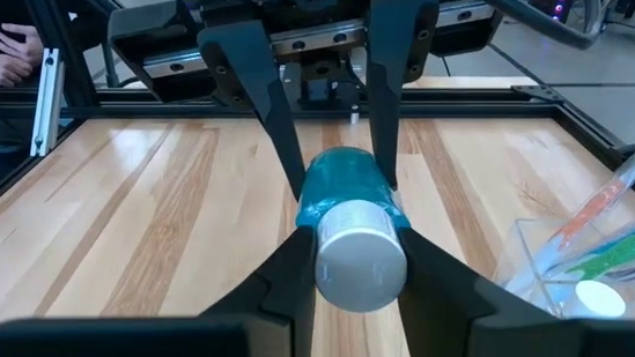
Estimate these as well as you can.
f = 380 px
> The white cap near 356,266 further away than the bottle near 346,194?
nope
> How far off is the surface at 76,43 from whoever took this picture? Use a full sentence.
The camera's distance to the surface at 76,43 comes out to 53.1 cm.
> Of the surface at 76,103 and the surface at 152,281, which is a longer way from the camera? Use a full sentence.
Between the surface at 76,103 and the surface at 152,281, the more distant from the lens is the surface at 76,103.
